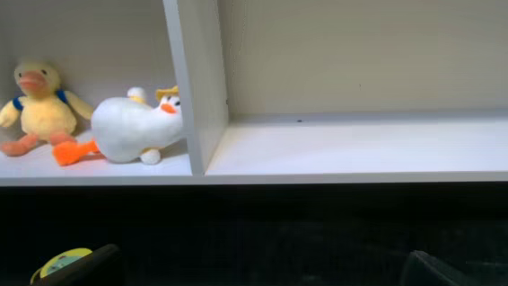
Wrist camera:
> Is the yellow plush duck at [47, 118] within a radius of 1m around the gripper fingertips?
yes
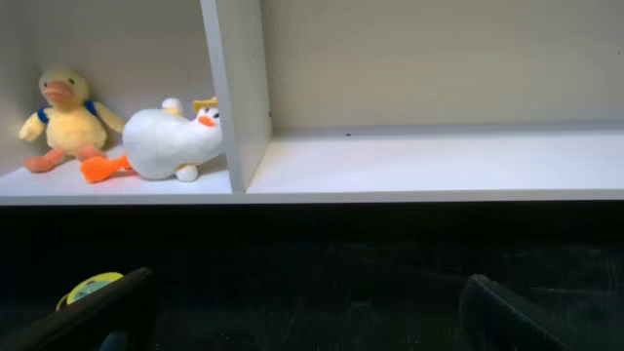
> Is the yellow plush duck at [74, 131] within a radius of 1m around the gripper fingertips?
yes
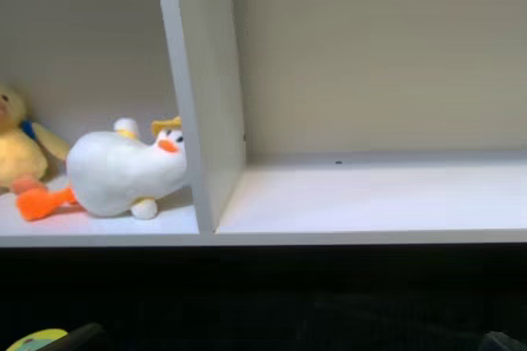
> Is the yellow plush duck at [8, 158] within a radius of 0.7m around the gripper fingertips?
yes
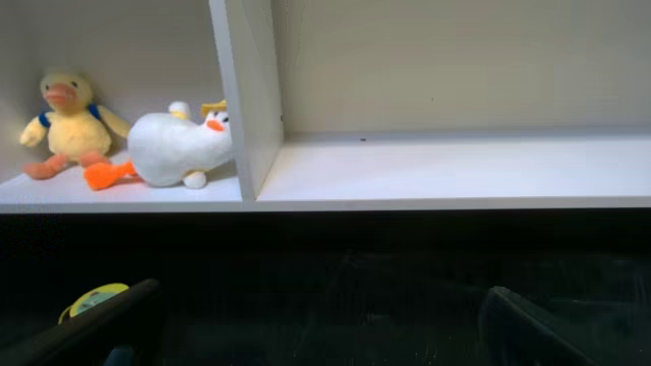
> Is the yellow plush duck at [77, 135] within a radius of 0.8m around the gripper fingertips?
yes
